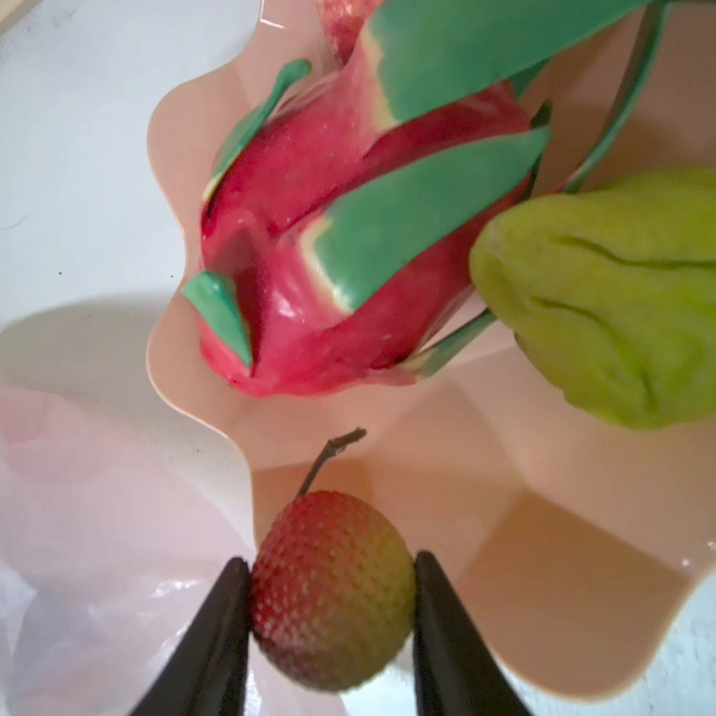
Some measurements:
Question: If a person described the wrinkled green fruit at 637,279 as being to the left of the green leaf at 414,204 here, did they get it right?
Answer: no

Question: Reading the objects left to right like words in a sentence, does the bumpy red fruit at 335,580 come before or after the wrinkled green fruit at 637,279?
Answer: before

